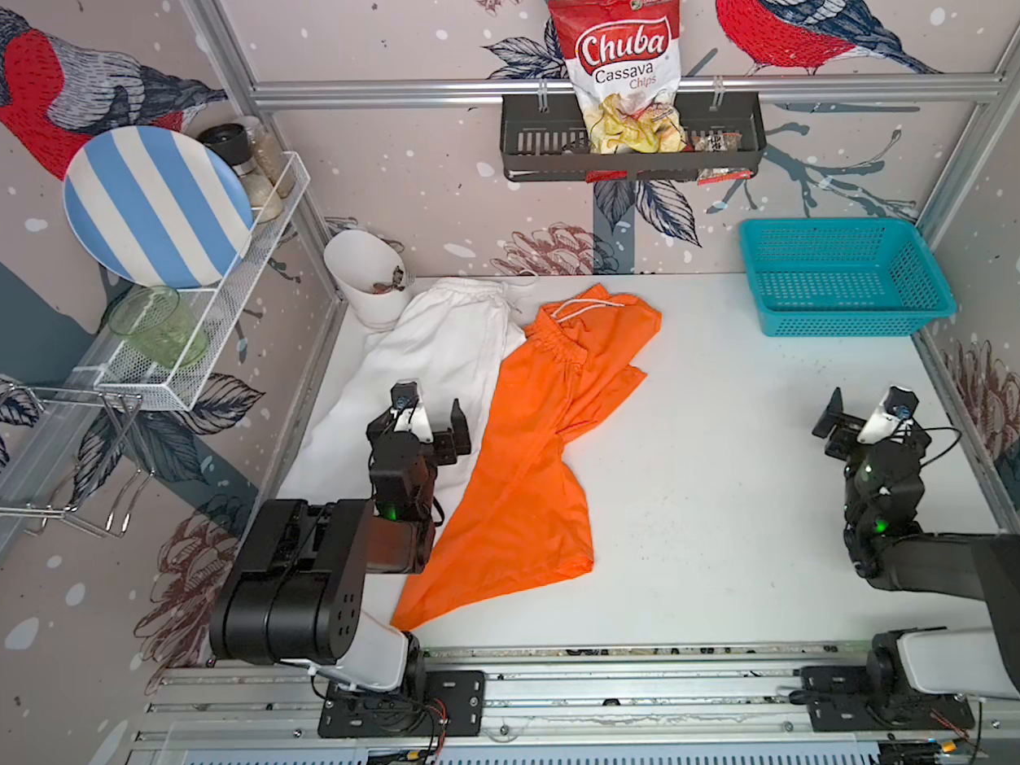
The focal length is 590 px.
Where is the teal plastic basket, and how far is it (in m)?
(809, 277), 1.235 m
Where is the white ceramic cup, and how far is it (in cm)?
(372, 276), 116.5 cm
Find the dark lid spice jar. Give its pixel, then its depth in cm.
(234, 142), 80.4 cm
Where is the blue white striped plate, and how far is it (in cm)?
(156, 206), 73.5 cm
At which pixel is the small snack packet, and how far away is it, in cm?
(705, 141), 92.4 cm
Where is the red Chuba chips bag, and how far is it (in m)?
(620, 48), 0.810 m
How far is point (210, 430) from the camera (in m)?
0.885
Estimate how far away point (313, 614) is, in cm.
44.6
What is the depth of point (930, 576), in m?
0.596
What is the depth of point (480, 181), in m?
1.119
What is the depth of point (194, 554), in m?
0.838
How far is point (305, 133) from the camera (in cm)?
102.1
